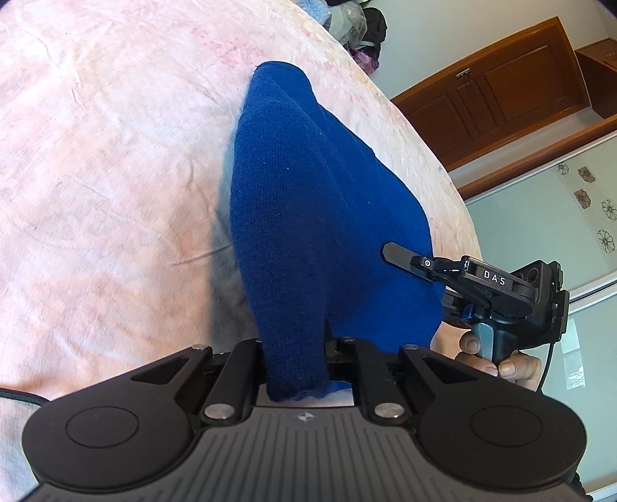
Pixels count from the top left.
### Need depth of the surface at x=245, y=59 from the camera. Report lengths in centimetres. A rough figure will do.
Its depth is about 21 centimetres.

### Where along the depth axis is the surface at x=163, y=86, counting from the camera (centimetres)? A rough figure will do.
Around 15 centimetres.

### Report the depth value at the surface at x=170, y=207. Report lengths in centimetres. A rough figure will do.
The depth is 14 centimetres.

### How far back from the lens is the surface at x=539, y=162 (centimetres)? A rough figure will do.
It's 106 centimetres away.

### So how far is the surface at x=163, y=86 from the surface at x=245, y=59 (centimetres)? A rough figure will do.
10 centimetres

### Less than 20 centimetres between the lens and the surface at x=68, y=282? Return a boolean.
True

